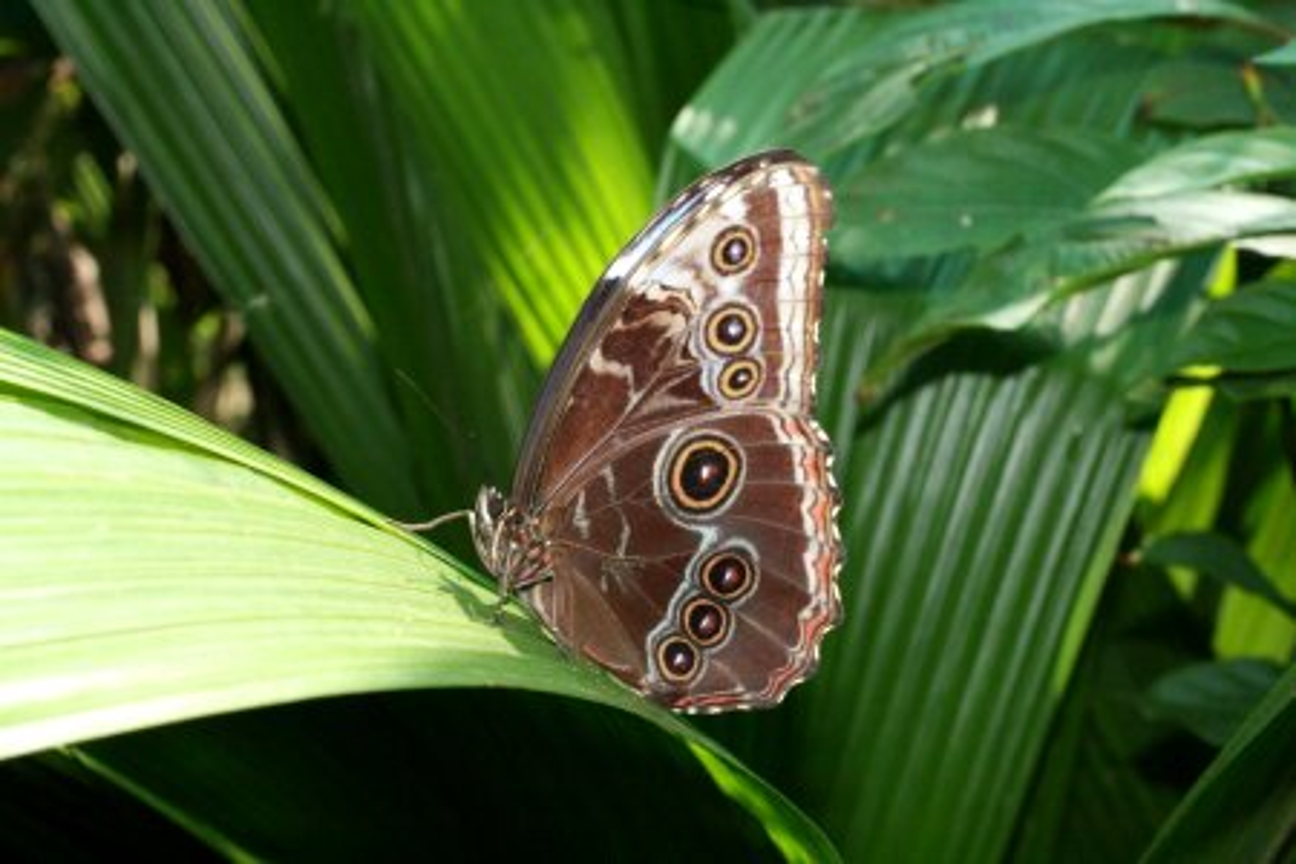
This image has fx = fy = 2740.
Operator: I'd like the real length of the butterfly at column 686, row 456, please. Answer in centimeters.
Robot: Around 8.1 cm.
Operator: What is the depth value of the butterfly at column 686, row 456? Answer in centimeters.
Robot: Around 41.7 cm.
